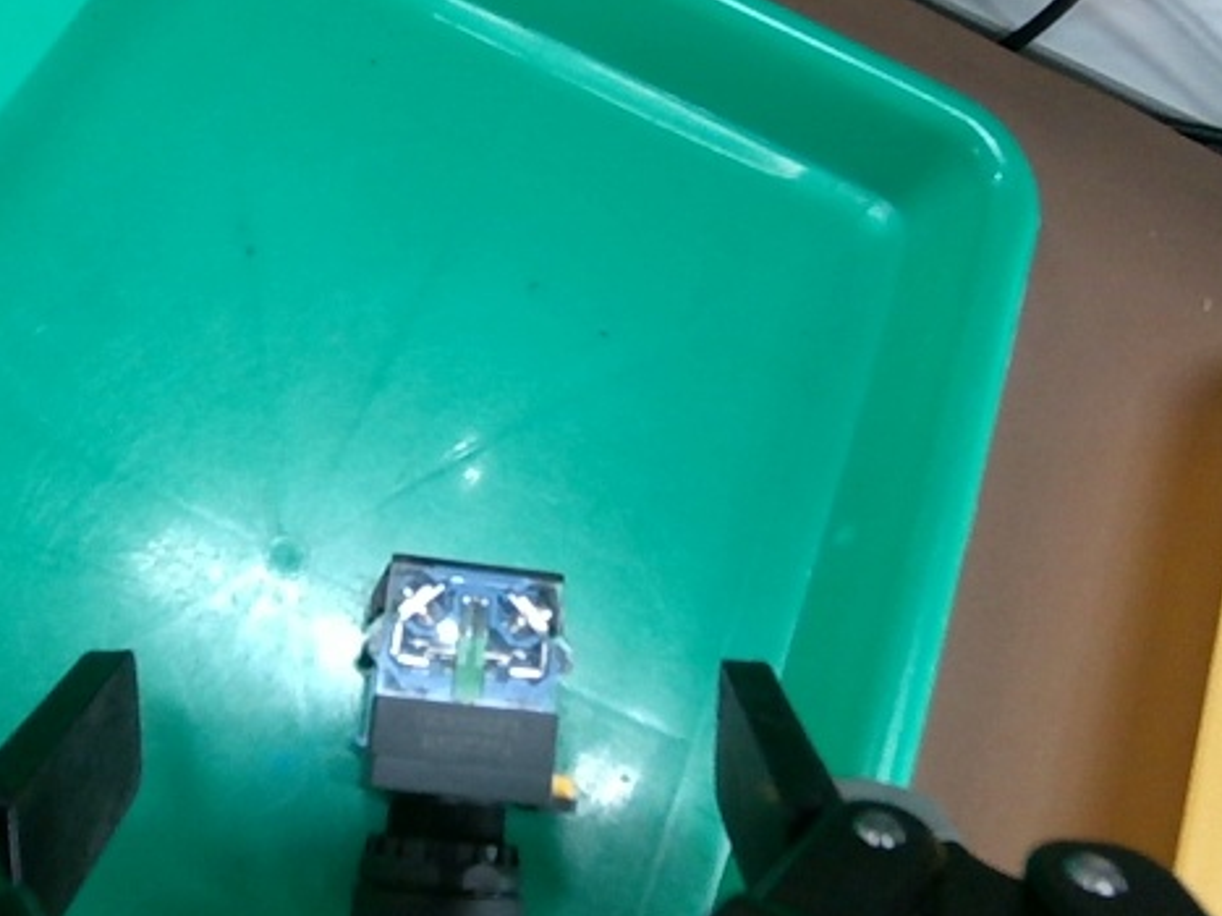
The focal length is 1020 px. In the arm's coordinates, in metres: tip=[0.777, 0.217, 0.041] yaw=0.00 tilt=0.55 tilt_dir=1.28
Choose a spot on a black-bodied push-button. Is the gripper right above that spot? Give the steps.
Black-bodied push-button: at (467, 668)
Spot straight below the gripper: (426, 692)
Error right in the image ≈ 0.007 m
Error up in the image ≈ 0.004 m
Image right, in the arm's axes = (cos(yaw), sin(yaw)) = (cos(0.00), sin(0.00)) = (1.000, 0.000)
Image up, in the arm's axes = (-sin(yaw), cos(yaw)) = (0.000, 1.000)
Move = error right × image right + error up × image up = 0.007 × (1.000, 0.000) + 0.004 × (0.000, 1.000) = (0.007, 0.004) m
Goal = tip + move = (0.777, 0.217) + (0.007, 0.004) = (0.784, 0.221) m
Distance to move = √(0.007² + 0.004²) = 0.008 m
Lined up (within 0.02 m)? 0.008 < 0.02, so yes
